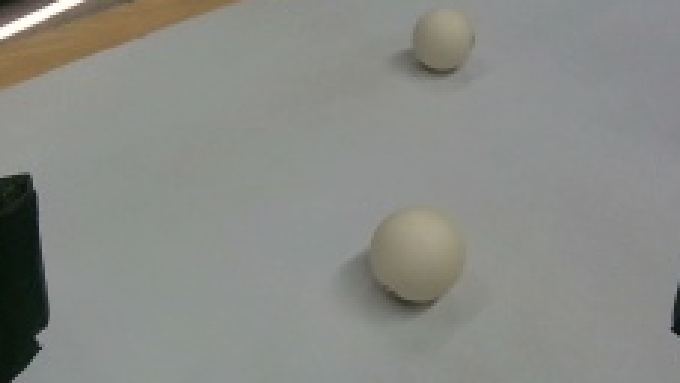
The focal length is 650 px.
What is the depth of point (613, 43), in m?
0.462
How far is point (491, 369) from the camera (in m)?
0.256
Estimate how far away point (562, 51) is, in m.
0.452
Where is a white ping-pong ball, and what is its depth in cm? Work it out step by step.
Position in the image: (417, 244)
Opposite edges: (369, 255), (464, 255)
Apparent span = 464 - 369 = 95 px
True span ≈ 3.9 cm
Depth = focal length × true span / apparent span = 650 × 3.9 / 95 = 26.7 cm
